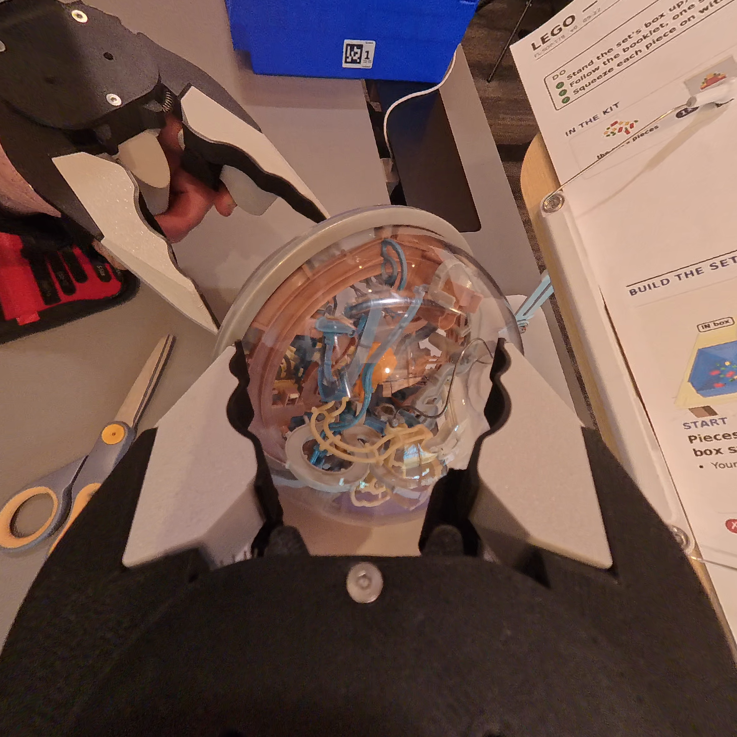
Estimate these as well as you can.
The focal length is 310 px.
Work out how far the point at (699, 546) is from the camera's viewpoint. In millimetres, please. -> around 155 millimeters
how far the point at (670, 350) from the point at (506, 125)
In millimetres, please. -> around 1970 millimeters
what's the gap in depth from the point at (147, 479) to the point at (15, 122)
In millimetres, please. -> around 69 millimeters
For this image, determine the depth of the point at (499, 389). In millimetres, please. -> around 100 millimeters
Tell me the distance from the viewpoint to the point at (670, 350). In millimetres, please. -> around 167 millimeters
Is the point at (690, 273) in excess of 400 millimeters from the lens? -> no
What's the length of the vector from the point at (499, 389) to the point at (690, 273)? In millimetres, please. -> around 157 millimeters
